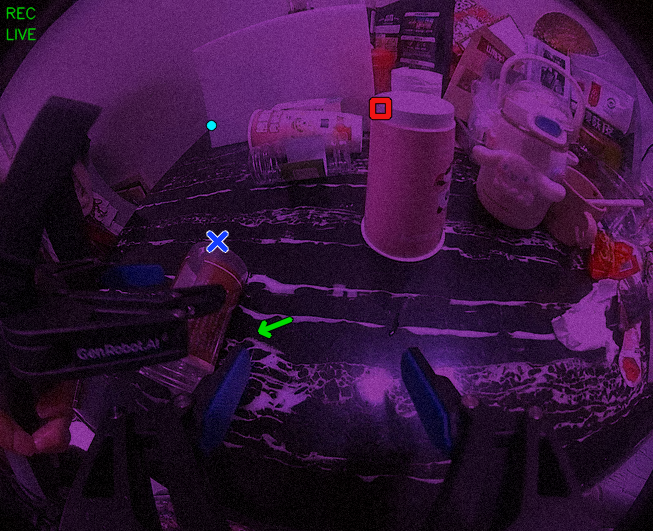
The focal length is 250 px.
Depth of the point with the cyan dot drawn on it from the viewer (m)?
0.42 metres
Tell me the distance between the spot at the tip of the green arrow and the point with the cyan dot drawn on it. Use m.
0.48 metres
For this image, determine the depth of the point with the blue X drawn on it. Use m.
0.28 metres
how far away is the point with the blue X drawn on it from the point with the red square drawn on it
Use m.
0.23 metres
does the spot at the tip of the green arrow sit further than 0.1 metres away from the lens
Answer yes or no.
yes
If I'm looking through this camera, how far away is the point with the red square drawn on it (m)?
0.14 metres
